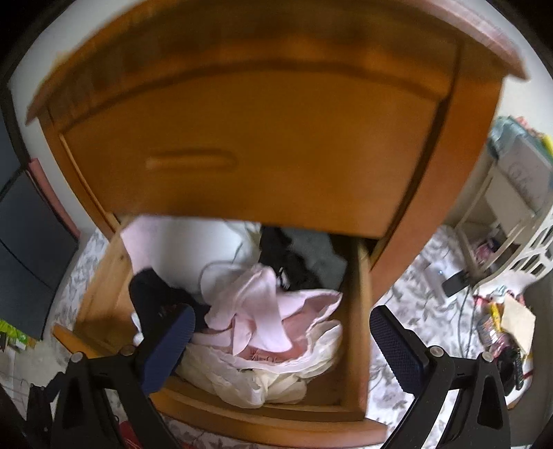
measured depth of the spot at (240,285): 18.1 cm
measured depth of the spot at (178,207): 21.4 cm
measured depth of the spot at (259,391): 14.0 cm
